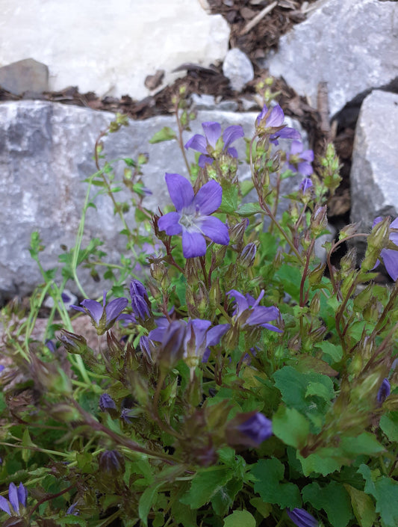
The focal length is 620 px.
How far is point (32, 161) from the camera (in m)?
0.518
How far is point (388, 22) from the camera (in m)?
0.588
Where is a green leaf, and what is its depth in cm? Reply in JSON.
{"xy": [206, 486], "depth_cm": 25.0}
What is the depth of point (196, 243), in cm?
25.3
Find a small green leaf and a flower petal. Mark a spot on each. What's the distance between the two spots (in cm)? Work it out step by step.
Small green leaf: pixel (290, 427), depth ≈ 21.3 cm
Flower petal: pixel (179, 190), depth ≈ 26.8 cm
Difference across the image ≈ 9.5 cm
Depth difference = 26.8 − 21.3 = 5.5 cm
Total distance = √(difference across the image² + depth difference²) = √(9.5² + 5.5²) = 11.0 cm
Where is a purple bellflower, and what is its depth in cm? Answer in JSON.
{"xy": [194, 215], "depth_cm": 27.8}
